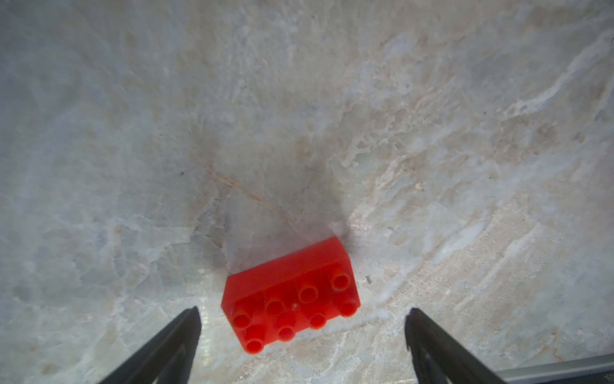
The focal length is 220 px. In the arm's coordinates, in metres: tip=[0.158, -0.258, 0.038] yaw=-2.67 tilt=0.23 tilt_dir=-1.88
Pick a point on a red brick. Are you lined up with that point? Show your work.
Red brick: pixel (292, 292)
Going straight down, the gripper lands at: (296, 303)
Offset right in the picture ≈ -0.002 m
Offset up in the picture ≈ 0.007 m
Picture right, in the arm's axes = (cos(yaw), sin(yaw)) = (cos(-2.67), sin(-2.67)) = (-0.891, -0.454)
Picture up, in the arm's axes = (-sin(yaw), cos(yaw)) = (0.454, -0.891)
Move = offset right × picture right + offset up × picture up = -0.002 × (-0.891, -0.454) + 0.007 × (0.454, -0.891) = (0.005, -0.005) m
Goal = tip + move = (0.158, -0.258) + (0.005, -0.005) = (0.163, -0.263) m
Distance to move = √(0.005² + (-0.005)²) = 0.007 m
Lined up (within 0.02 m)? 0.007 < 0.02, so yes
